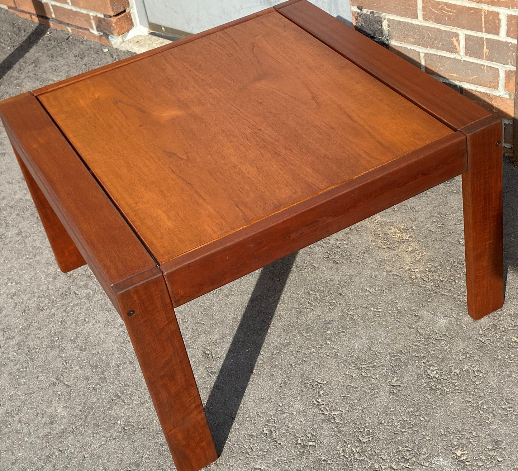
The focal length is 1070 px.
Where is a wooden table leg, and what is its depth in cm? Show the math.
Pixel: (484, 217)
Edge pixels: (481, 317), (486, 118)
Span in pixels = sqrt((486 - 481)^2 + (317 - 118)^2) = 199 px
Physical span: about 38.0 cm
Depth = focal length * physical span / span in pixels = 1070 * 38.0 / 199 = 204.3 cm
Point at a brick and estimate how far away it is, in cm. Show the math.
Pixel: (461, 70)
Edge pixels: (424, 61), (498, 79)
Span in pixels = sqrt((498 - 424)^2 + (79 - 61)^2) = 76 px
Physical span: about 17.4 cm
Depth = focal length * physical span / span in pixels = 1070 * 17.4 / 76 = 245.0 cm
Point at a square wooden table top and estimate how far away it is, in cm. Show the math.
Pixel: (231, 129)
Edge pixels: (76, 147), (446, 125)
Span in pixels = sqrt((446 - 76)^2 + (147 - 125)^2) = 371 px
Physical span: about 70.5 cm
Depth = focal length * physical span / span in pixels = 1070 * 70.5 / 371 = 203.3 cm
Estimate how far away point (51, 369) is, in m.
2.257
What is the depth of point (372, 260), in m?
2.376
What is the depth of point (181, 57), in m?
2.288
